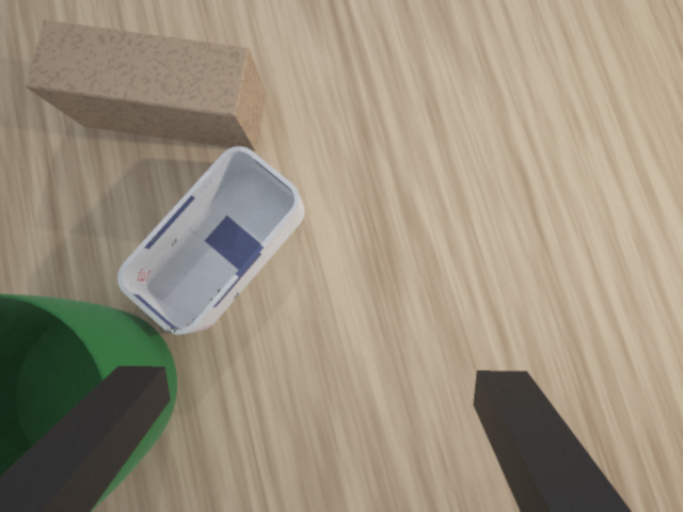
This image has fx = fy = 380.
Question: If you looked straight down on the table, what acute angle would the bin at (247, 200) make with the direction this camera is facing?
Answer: 41°

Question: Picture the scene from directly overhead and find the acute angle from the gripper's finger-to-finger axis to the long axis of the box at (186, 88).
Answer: 8°

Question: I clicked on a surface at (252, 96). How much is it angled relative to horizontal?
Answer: 90°

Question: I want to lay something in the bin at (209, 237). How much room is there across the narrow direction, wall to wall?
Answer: 4.3 cm

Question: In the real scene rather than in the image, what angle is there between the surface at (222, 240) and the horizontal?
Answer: 0°

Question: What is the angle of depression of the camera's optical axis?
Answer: 83°

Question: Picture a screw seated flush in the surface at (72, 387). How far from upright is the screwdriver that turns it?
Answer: 0°

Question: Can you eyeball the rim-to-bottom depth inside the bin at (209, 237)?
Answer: 2.3 cm

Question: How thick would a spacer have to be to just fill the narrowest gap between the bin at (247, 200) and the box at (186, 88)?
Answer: 0.8 cm

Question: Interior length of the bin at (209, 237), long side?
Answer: 8.8 cm

